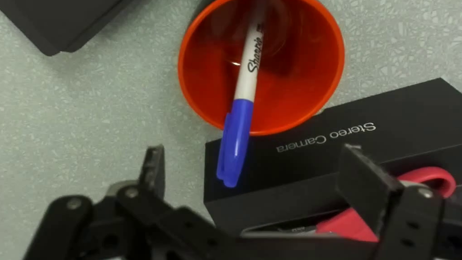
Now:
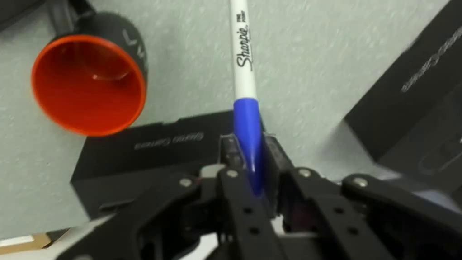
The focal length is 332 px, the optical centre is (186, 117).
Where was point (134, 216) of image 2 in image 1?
on the gripper
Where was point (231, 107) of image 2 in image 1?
[402, 83]
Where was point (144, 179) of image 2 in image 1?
[304, 194]
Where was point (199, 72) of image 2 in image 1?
[358, 40]
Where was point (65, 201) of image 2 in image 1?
hidden
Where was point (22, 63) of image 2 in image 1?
[126, 62]
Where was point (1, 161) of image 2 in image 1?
[107, 183]
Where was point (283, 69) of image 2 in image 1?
out of view
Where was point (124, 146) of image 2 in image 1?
[261, 152]
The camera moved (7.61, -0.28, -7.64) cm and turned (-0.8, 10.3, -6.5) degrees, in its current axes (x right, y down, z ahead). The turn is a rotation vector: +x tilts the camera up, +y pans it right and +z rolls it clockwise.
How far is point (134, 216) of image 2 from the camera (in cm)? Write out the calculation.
In image 1: it moves with the camera, so can't triangulate
Depth by eye: about 10.1 cm
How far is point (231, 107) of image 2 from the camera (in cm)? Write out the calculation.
In image 1: (402, 83)
Lens distortion: small
With the camera's turn undone = (402, 83) rotated by (0.8, -10.3, 6.5) degrees = (328, 101)
Parallax in x = 328 - 231 = 97 px
Pixels from centre = 328 - 186 = 142 px
Depth = (focal length * move right - pixels from centre * move ahead) / parallax = (332 * 7.61 - 142 * (-7.64)) / 97 = (2526.52 - (-1084.88)) / 97 = 3611.4 / 97 = 37.2 cm
